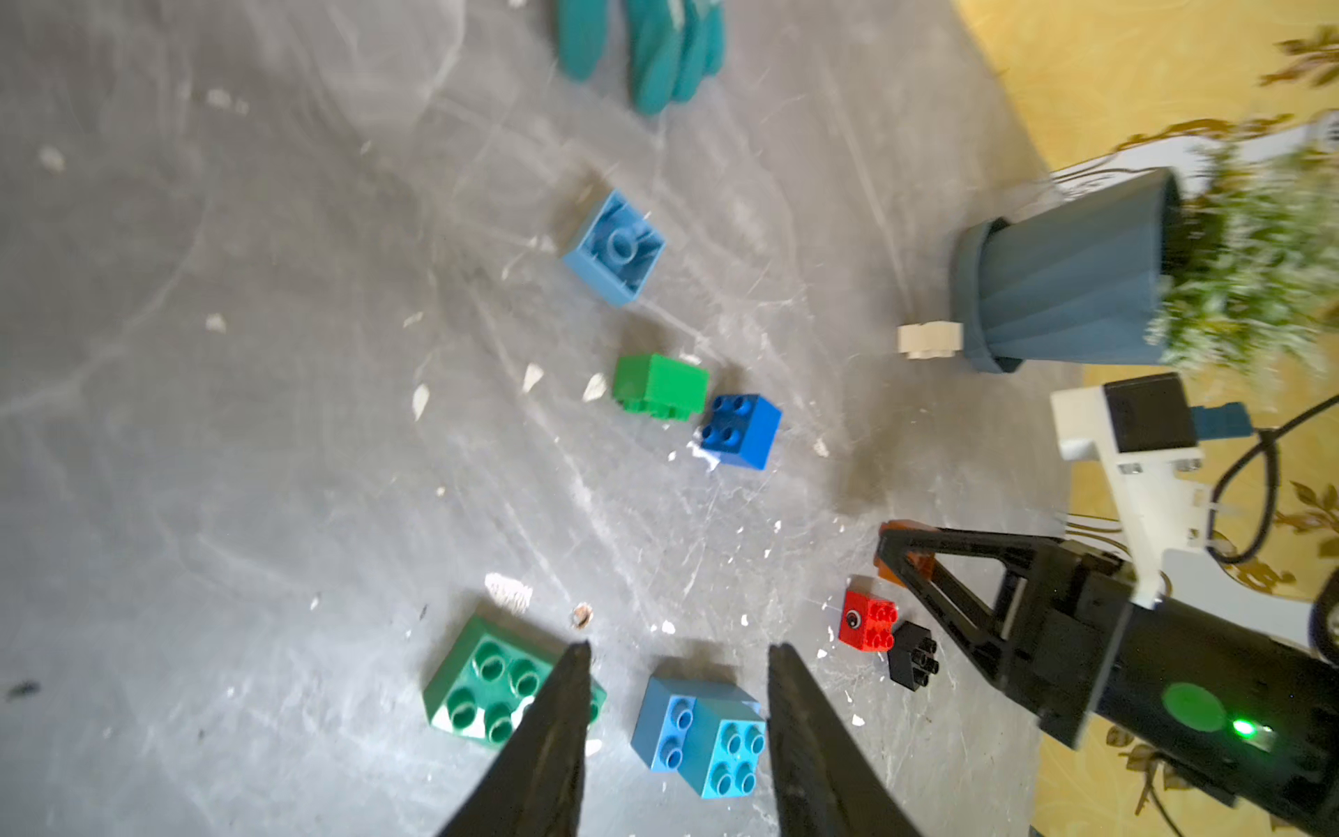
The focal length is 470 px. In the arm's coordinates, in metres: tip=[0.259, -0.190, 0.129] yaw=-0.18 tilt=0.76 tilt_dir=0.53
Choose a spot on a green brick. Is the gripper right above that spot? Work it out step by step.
Green brick: pixel (495, 669)
Spot straight below the gripper: (500, 537)
Gap right in the picture ≈ -0.008 m
Gap up in the picture ≈ -0.040 m
Picture right, in the arm's axes = (cos(yaw), sin(yaw)) = (cos(-0.18), sin(-0.18)) = (0.984, -0.179)
Picture up, in the arm's axes = (-sin(yaw), cos(yaw)) = (0.179, 0.984)
Move = gap right × picture right + gap up × picture up = -0.008 × (0.984, -0.179) + (-0.040) × (0.179, 0.984) = (-0.015, -0.038) m
Goal = tip + move = (0.259, -0.190) + (-0.015, -0.038) = (0.244, -0.228) m
Distance to move = √((-0.015)² + (-0.038)²) = 0.041 m
Lined up (within 0.02 m)? 0.041 ≥ 0.02, so no
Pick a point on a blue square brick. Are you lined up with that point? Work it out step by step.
Blue square brick: pixel (616, 248)
Spot straight below the gripper: (500, 537)
Gap right in the picture ≈ 0.046 m
Gap up in the picture ≈ 0.116 m
Picture right, in the arm's axes = (cos(yaw), sin(yaw)) = (cos(-0.18), sin(-0.18)) = (0.984, -0.179)
Picture up, in the arm's axes = (-sin(yaw), cos(yaw)) = (0.179, 0.984)
Move = gap right × picture right + gap up × picture up = 0.046 × (0.984, -0.179) + 0.116 × (0.179, 0.984) = (0.066, 0.106) m
Goal = tip + move = (0.259, -0.190) + (0.066, 0.106) = (0.325, -0.084) m
Distance to move = √(0.066² + 0.106²) = 0.125 m
Lined up (within 0.02 m)? 0.125 ≥ 0.02, so no
